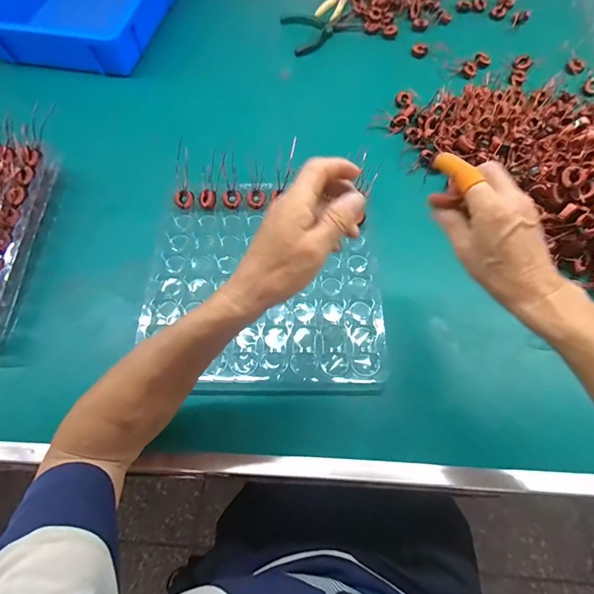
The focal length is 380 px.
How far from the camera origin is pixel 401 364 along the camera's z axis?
47.8 cm

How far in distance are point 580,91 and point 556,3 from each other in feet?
0.767

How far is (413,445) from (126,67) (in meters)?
0.765

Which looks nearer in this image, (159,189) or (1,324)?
(1,324)

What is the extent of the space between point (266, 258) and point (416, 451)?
31.1 centimetres

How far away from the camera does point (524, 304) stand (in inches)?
12.08

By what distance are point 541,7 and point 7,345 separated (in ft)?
3.403

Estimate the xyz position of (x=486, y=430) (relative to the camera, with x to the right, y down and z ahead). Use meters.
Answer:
(0.211, 0.149, 0.424)

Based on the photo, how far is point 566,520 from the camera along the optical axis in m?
0.959

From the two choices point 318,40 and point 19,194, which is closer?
point 19,194

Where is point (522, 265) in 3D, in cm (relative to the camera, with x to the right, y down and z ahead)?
(17.9, -2.5, 30.2)

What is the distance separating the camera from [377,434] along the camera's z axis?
46.5cm

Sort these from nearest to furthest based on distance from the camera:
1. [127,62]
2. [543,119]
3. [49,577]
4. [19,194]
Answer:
[49,577] → [19,194] → [543,119] → [127,62]

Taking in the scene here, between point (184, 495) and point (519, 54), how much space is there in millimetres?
1215

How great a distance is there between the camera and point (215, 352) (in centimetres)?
32.8

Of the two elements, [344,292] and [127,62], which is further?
[127,62]

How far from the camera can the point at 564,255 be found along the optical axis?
474 millimetres

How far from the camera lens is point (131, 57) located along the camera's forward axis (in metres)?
0.681

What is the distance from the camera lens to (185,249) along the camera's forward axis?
0.507 metres

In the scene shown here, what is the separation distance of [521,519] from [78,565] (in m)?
1.080

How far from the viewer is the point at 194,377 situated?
1.101 ft

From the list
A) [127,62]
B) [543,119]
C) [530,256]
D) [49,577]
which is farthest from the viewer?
[127,62]

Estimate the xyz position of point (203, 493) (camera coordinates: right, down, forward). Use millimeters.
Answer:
(-248, 524, 1013)
